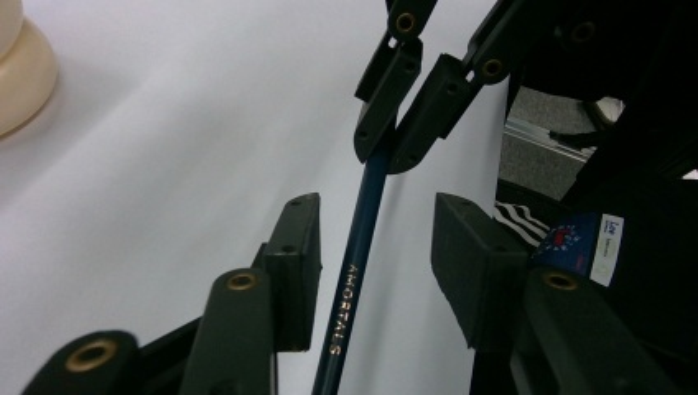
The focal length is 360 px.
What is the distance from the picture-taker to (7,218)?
16.4cm

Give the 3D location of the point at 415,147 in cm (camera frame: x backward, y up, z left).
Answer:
(-12.2, 1.7, -2.3)

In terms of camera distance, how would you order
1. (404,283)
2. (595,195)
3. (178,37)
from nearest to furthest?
(404,283), (178,37), (595,195)

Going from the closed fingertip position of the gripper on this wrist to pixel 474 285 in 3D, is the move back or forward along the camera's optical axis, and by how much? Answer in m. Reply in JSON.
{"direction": "back", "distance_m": 0.038}

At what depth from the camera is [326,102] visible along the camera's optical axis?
0.800ft

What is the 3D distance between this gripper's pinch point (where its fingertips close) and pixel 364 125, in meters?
0.033

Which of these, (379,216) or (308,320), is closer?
(308,320)

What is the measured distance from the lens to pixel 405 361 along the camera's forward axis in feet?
0.539

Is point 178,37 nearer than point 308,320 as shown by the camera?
No

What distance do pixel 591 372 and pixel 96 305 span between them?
0.176 metres

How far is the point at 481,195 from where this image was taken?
23.0 centimetres

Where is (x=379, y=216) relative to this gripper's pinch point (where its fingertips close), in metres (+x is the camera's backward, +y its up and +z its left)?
(-0.091, -0.003, -0.008)

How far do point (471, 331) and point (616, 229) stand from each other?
0.224 m

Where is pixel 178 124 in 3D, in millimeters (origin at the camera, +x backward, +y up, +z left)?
(-211, 44, 101)

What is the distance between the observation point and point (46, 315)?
0.146 m

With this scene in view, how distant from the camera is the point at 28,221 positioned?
0.165 m

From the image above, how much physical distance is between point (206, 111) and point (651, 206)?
1.016 feet

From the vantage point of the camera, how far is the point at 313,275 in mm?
84

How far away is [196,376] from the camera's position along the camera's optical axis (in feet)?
0.160

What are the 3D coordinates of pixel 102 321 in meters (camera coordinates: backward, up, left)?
(-0.148, -0.052, 0.103)

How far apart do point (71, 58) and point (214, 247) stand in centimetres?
16.3

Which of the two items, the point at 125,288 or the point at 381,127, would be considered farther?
the point at 125,288

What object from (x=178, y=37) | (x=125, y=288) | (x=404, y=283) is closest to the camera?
(x=125, y=288)

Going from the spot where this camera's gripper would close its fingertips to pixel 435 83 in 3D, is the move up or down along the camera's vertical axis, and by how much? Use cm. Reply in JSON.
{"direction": "up", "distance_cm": 4.4}

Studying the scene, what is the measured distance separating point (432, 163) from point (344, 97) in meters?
0.076

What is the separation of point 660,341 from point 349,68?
0.838 ft

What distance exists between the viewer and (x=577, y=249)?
23.2cm
